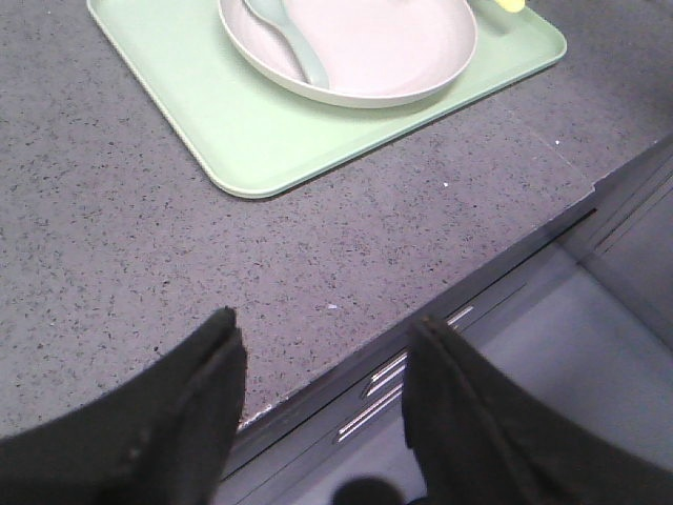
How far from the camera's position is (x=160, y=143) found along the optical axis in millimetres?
370

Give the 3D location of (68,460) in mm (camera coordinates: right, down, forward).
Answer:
(-33, 28, 63)

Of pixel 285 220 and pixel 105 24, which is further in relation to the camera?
pixel 105 24

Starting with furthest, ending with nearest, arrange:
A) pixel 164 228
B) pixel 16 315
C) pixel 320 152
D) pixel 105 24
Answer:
pixel 105 24 > pixel 320 152 > pixel 164 228 > pixel 16 315

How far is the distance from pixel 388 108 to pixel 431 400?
1.127ft

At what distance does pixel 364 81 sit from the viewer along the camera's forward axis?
1.413 feet

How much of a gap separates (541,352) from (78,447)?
40.88 inches

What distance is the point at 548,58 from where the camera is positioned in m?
0.486

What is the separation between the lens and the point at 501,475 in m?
0.075

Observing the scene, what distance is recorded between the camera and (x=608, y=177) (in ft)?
1.387

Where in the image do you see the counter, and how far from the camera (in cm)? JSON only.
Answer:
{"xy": [126, 254], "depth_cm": 31.9}

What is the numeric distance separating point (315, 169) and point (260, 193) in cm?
4.5

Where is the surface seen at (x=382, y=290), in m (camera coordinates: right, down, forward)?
(0.029, 0.040, 0.330)

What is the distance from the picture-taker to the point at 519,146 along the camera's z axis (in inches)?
16.59

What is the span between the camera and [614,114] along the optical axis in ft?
1.512

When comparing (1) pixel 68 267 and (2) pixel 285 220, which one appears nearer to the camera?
(1) pixel 68 267

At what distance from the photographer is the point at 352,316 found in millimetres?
317
